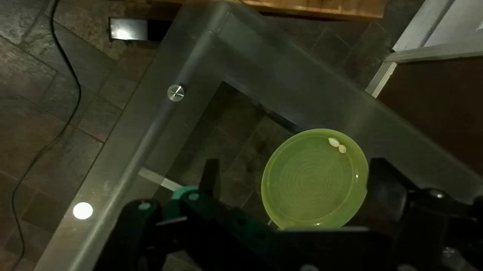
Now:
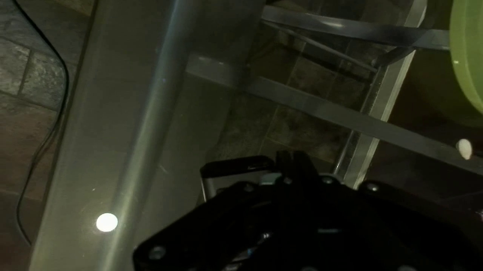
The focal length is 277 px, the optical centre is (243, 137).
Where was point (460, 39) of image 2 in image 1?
[265, 184]
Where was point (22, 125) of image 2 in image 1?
[35, 126]
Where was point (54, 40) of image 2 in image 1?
[75, 69]
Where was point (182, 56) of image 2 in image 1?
[137, 168]
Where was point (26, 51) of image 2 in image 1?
[52, 73]
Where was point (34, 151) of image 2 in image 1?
[39, 149]
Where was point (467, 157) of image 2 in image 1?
hidden
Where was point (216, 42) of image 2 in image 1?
[154, 164]
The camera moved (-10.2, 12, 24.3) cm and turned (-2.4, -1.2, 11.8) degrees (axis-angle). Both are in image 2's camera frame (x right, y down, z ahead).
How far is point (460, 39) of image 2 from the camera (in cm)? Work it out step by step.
Same point in image 1: (265, 184)
Lens distortion: small
Corrected for the turn = (265, 184) rotated by (2.4, 1.2, -11.8) degrees = (279, 166)
Shift in x = 279 - 460 = -181 px
Pixels from centre = 279 - 243 = 36 px
Depth = (focal length * move right - pixels from centre * move ahead) / shift = (277 * (-10.2) - 36 * 24.3) / (-181) = (-2825.4 - 874.8) / (-181) = -3700.2 / (-181) = 20.4 cm
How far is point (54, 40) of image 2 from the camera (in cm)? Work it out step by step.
Same point in image 1: (75, 69)
Lens distortion: small
Corrected for the turn = (75, 69) rotated by (2.4, 1.2, -11.8) degrees = (70, 93)
Shift in y = 93 - 40 = 53 px
Pixels from centre = 93 - 137 = -44 px
Depth = (focal length * move down - pixels from centre * move ahead) / shift = (277 * 12 - (-44) * 24.3) / 53 = (3324 - (-1069.2)) / 53 = 4393.2 / 53 = 82.9 cm
